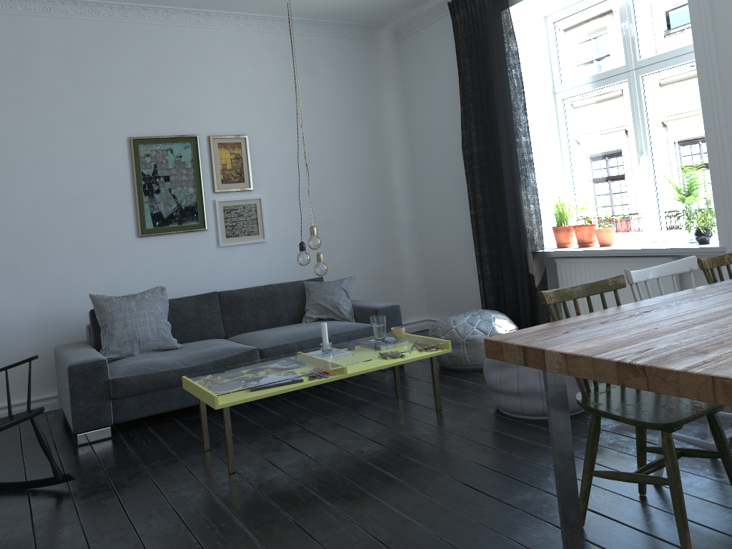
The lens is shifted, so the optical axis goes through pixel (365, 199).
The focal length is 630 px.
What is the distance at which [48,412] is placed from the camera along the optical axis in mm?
4624

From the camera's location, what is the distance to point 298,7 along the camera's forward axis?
558cm

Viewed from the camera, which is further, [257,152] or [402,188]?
[402,188]

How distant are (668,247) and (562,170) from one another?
1.46m

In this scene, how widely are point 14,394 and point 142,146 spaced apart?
2067mm

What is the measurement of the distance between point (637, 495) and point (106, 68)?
466 centimetres

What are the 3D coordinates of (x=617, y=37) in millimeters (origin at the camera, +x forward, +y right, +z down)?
(4854, 1943, -1249)

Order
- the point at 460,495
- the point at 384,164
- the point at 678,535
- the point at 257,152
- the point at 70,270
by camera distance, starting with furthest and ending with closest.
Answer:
the point at 384,164 > the point at 257,152 > the point at 70,270 > the point at 460,495 > the point at 678,535

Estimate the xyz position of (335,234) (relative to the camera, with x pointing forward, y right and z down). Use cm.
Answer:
(598, -29, 33)

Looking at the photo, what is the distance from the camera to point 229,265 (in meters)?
5.44

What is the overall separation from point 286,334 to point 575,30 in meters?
3.37

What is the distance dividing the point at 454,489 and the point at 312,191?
11.9 ft

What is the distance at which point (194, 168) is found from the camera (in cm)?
534

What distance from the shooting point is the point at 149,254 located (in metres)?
5.11

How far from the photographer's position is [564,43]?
209 inches

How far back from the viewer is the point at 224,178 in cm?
548

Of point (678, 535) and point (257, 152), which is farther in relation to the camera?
point (257, 152)

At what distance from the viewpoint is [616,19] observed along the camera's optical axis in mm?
4855

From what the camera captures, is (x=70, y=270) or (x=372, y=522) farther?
(x=70, y=270)

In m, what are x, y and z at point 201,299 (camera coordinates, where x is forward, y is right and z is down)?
(4.92, -1.28, 0.78)

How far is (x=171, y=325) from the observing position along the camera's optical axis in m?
4.72

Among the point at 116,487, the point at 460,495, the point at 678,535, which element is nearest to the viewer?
the point at 678,535

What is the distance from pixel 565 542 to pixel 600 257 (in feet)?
9.68
